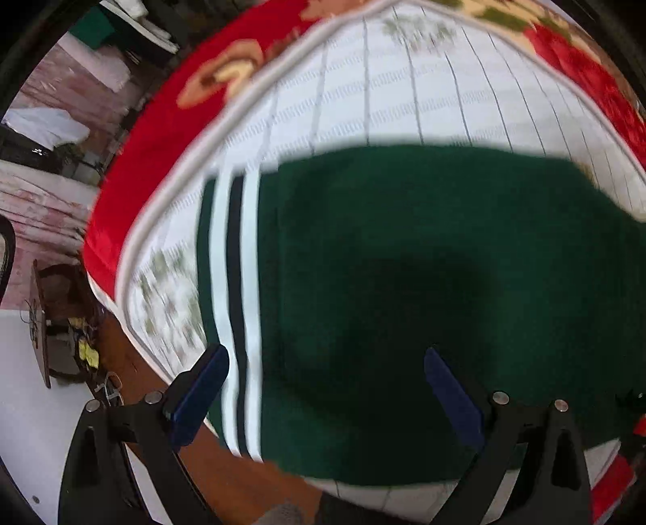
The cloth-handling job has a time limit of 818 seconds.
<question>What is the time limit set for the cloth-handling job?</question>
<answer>The time limit for the job is 818 seconds.</answer>
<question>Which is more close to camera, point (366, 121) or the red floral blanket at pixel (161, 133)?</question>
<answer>point (366, 121)</answer>
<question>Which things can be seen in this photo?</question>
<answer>The photo shows a striped piece of fabric, a quilted floral cover, red patterned bedding, a brown floor, wooden furniture, pinkish curtains and two black gripper jaws.</answer>
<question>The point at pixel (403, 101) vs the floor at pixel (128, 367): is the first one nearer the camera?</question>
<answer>yes</answer>
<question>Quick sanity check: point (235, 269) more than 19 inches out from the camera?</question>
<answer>no</answer>
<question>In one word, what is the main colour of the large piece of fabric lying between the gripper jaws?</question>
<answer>Green</answer>
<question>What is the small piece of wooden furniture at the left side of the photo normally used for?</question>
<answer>Holding or supporting items</answer>
